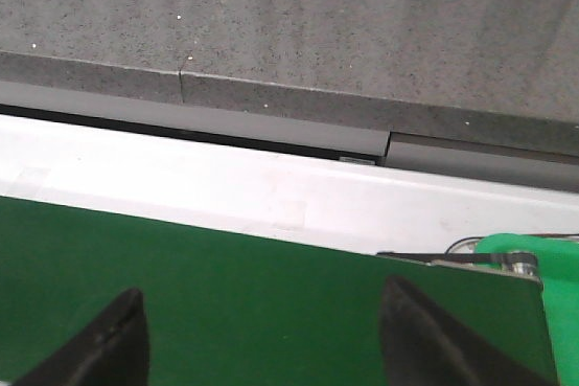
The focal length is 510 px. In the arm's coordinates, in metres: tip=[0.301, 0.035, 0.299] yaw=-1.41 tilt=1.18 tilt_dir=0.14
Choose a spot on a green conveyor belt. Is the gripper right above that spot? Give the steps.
Green conveyor belt: at (263, 323)
Where the gripper would land: below the image
Offset right in the image ≈ 0.008 m
Offset up in the image ≈ 0.128 m
Image right, in the arm's axes = (cos(yaw), sin(yaw)) = (cos(-1.41), sin(-1.41)) = (0.160, -0.987)
Image up, in the arm's axes = (-sin(yaw), cos(yaw)) = (0.987, 0.160)
Move = offset right × image right + offset up × image up = 0.008 × (0.160, -0.987) + 0.128 × (0.987, 0.160) = (0.128, 0.013) m
Goal = tip + move = (0.301, 0.035) + (0.128, 0.013) = (0.429, 0.048) m
Length of the move = √(0.128² + 0.013²) = 0.129 m
Lined up (within 0.02 m)? 0.129 ≥ 0.02, so no
